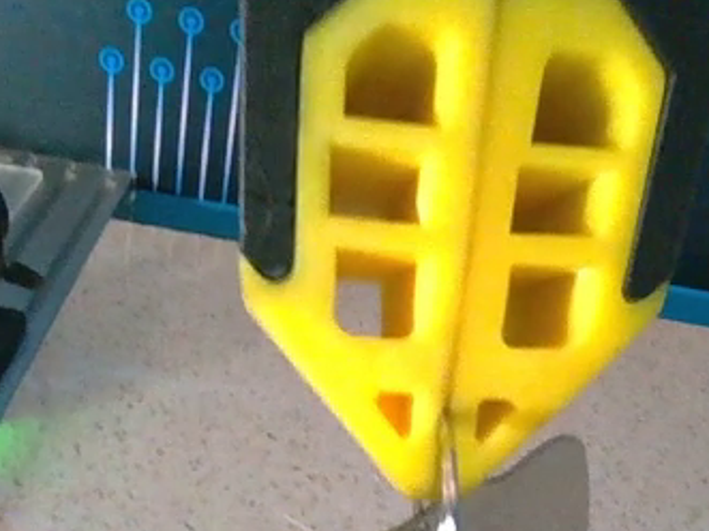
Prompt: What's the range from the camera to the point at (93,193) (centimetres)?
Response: Around 64.1 centimetres.

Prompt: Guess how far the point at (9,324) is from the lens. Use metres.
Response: About 0.476 metres.

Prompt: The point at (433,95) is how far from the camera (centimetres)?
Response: Estimated at 9.0 centimetres.

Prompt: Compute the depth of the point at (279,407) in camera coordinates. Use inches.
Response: It's roughly 18.4 inches from the lens.

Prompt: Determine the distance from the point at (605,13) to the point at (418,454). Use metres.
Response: The distance is about 0.053 metres.

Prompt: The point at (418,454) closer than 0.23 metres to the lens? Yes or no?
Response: yes

